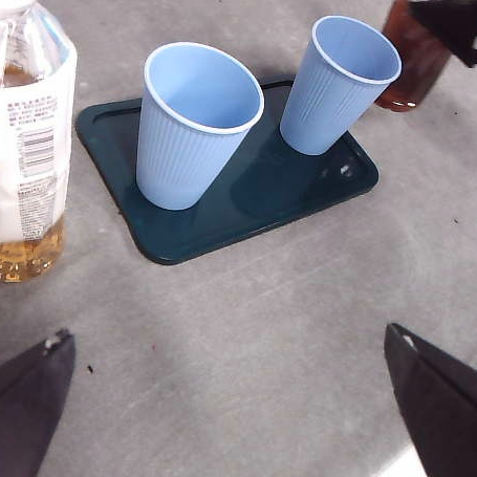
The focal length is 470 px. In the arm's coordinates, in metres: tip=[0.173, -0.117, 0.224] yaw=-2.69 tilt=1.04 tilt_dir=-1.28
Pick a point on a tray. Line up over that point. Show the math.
Tray: pixel (270, 186)
Going straight down, the gripper lands: below the image
Gap right in the image ~ 0.090 m
Gap up in the image ~ 0.244 m
Image right, in the arm's axes = (cos(yaw), sin(yaw)) = (cos(-2.69), sin(-2.69)) = (-0.900, -0.436)
Image up, in the arm's axes = (-sin(yaw), cos(yaw)) = (0.436, -0.900)
Move = gap right * image right + gap up * image up = 0.090 * (-0.900, -0.436) + 0.244 * (0.436, -0.900) = (0.025, -0.259) m
New position = tip + move = (0.173, -0.117) + (0.025, -0.259) = (0.198, -0.376) m
Length of the move = sqrt(0.025**2 + (-0.259)**2) = 0.260 m
Lined up to begin with (within 0.02 m)? 0.260 >= 0.02, so no
